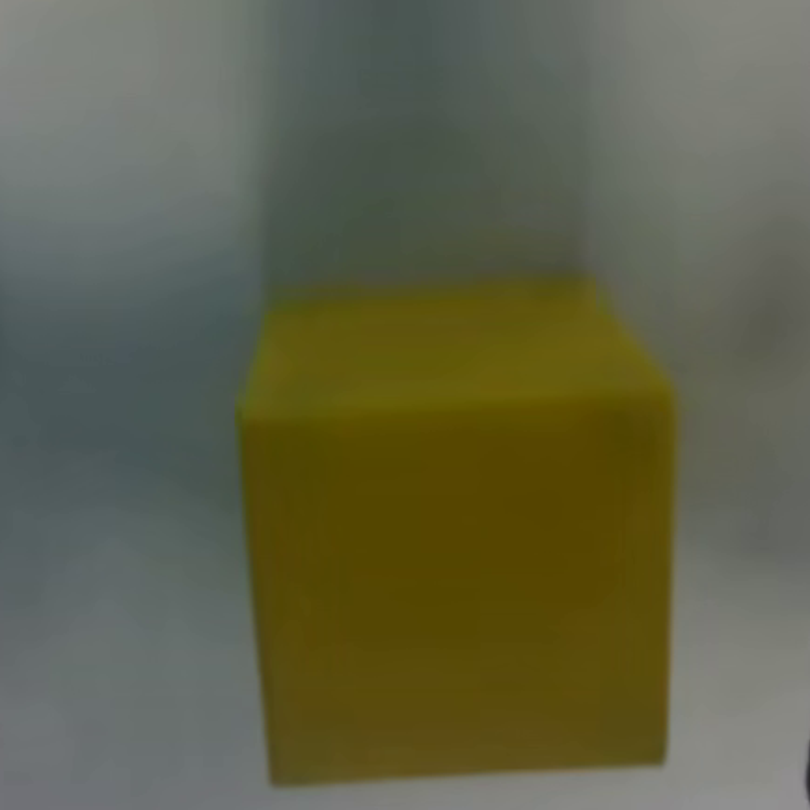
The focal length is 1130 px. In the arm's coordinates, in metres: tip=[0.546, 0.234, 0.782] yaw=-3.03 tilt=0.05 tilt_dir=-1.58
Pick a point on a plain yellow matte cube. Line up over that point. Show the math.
Plain yellow matte cube: at (455, 531)
Spot straight below the gripper: (402, 663)
Offset right in the picture ≈ 0.004 m
Offset up in the picture ≈ 0.021 m
Picture right, in the arm's axes = (cos(yaw), sin(yaw)) = (cos(-3.03), sin(-3.03)) = (-0.994, -0.111)
Picture up, in the arm's axes = (-sin(yaw), cos(yaw)) = (0.111, -0.994)
Move = offset right · picture right + offset up · picture up = 0.004 · (-0.994, -0.111) + 0.021 · (0.111, -0.994) = (-0.002, -0.021) m
Target = tip + move = (0.546, 0.234) + (-0.002, -0.021) = (0.544, 0.213) m
Distance to move = √((-0.002)² + (-0.021)²) = 0.021 m
Lined up already (within 0.02 m)? 0.021 ≥ 0.02, so no
